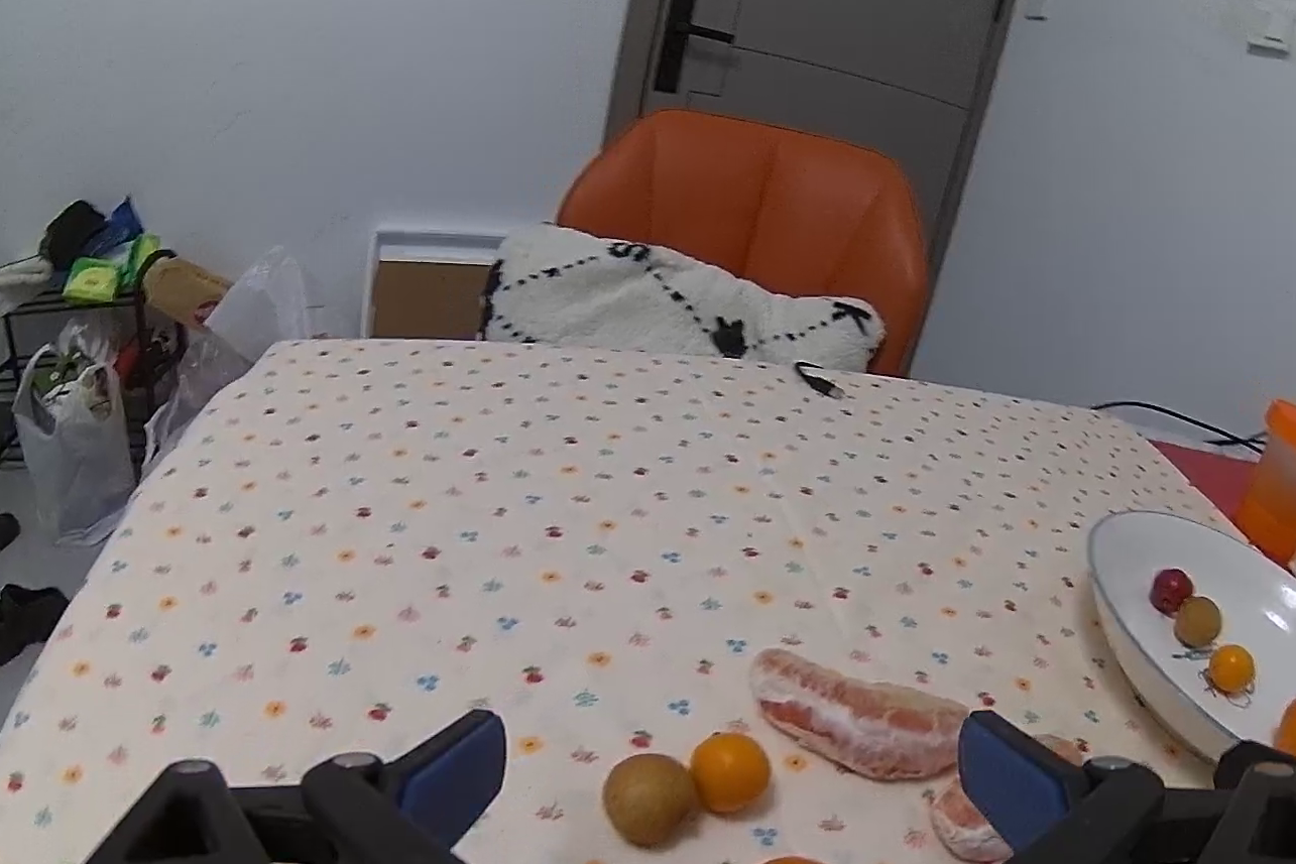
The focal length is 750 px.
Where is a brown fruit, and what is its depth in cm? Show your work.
Location: (649, 798)
Edges: (606, 815), (695, 785)
Span in pixels = √((695 − 606)² + (815 − 785)²) = 94 px
Real span ≈ 2.7 cm
Distance from the camera = focal length × real span ÷ span in pixels = 750 × 2.7 ÷ 94 = 21.5 cm
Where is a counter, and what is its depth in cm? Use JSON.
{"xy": [543, 514], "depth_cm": 33.4}
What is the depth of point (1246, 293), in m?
0.93
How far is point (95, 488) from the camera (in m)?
1.15
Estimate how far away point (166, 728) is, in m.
0.19
